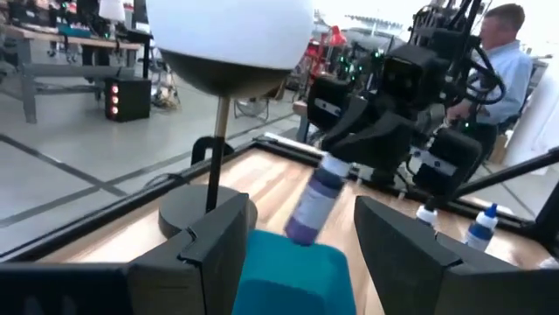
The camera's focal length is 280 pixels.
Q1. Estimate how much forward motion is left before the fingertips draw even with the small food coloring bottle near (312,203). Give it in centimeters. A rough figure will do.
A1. 15

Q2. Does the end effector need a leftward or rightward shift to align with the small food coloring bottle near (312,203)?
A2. right

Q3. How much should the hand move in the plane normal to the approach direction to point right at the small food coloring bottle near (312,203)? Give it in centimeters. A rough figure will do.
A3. right 2 and down 8

